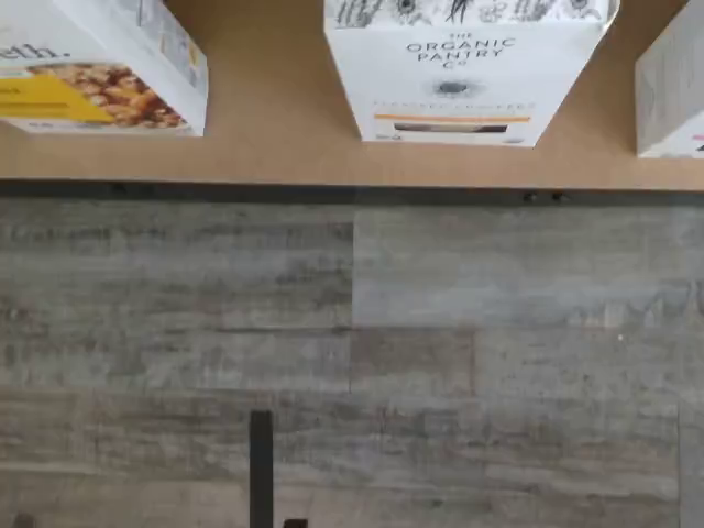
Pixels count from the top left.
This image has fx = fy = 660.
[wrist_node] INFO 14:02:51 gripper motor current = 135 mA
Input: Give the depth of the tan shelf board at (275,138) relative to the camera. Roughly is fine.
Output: 47 centimeters
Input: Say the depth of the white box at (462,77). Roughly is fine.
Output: 33 centimeters
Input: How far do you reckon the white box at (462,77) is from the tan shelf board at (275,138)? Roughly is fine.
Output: 18 centimeters
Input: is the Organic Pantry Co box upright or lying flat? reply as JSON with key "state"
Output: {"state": "upright"}
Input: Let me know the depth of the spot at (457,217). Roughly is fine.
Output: 53 centimeters
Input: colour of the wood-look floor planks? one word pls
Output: Grey
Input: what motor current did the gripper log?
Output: 135 mA
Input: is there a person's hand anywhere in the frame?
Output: No, no hand visible
